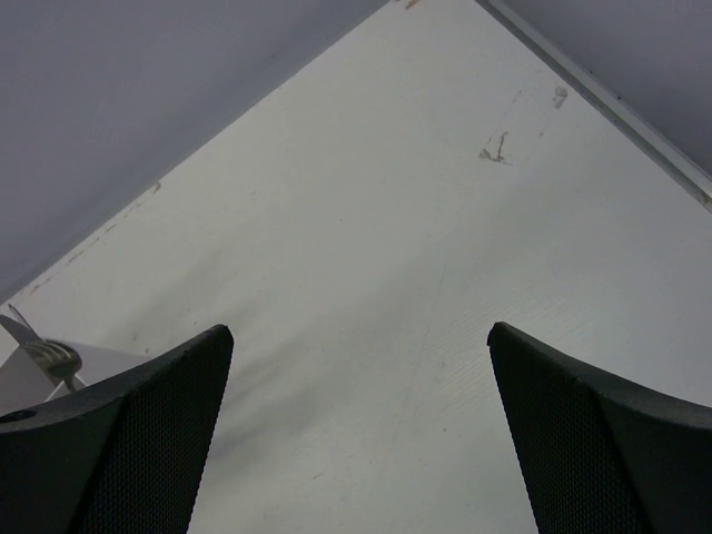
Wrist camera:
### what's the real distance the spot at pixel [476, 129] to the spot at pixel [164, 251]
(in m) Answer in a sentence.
It's about 0.395 meters.

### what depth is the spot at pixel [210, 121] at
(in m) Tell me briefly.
Around 0.579 meters.

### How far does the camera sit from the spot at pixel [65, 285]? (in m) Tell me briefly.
0.588 meters.

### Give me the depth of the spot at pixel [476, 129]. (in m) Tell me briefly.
About 0.441 meters from the camera.

